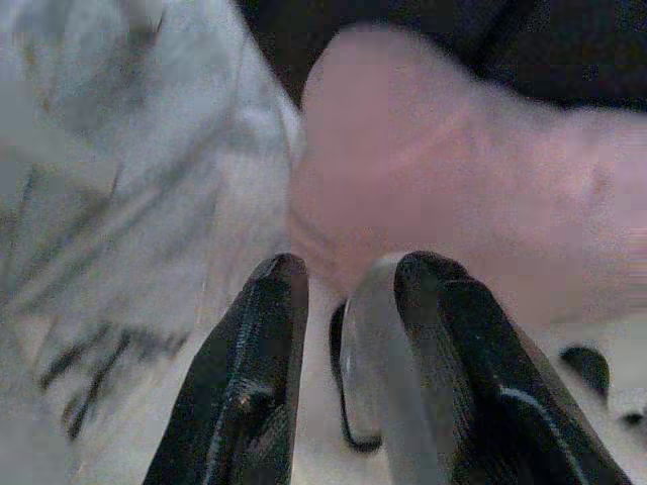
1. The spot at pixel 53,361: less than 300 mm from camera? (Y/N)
N.
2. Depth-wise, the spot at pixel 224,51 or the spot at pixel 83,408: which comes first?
The spot at pixel 83,408.
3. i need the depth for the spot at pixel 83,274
Approx. 617 mm.
